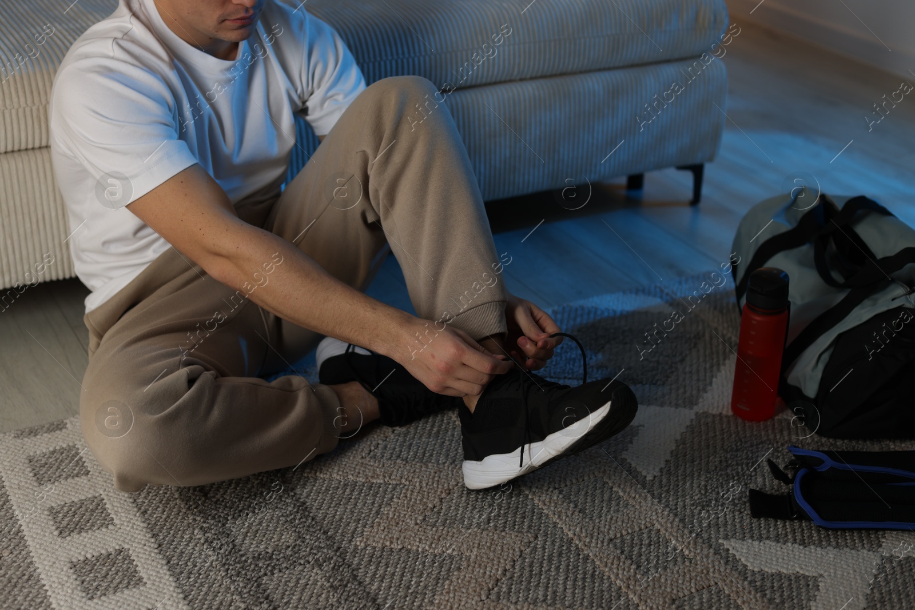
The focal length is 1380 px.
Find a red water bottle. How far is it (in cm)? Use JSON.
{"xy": [760, 346], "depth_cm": 226.8}
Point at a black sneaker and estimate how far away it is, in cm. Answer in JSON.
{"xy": [537, 425], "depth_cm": 201.3}
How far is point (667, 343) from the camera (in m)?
2.554
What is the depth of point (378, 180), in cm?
211.3
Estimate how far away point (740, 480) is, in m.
2.161
